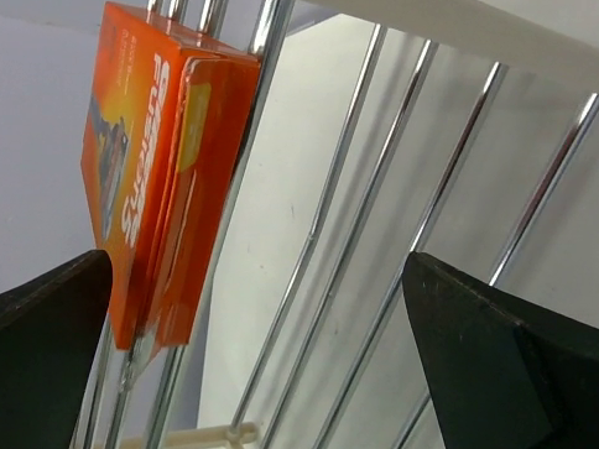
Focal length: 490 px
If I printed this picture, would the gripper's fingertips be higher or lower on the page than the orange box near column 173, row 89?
Lower
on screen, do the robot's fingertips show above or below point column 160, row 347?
Above
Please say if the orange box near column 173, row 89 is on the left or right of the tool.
Left
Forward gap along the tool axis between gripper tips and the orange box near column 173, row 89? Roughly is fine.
1 inch
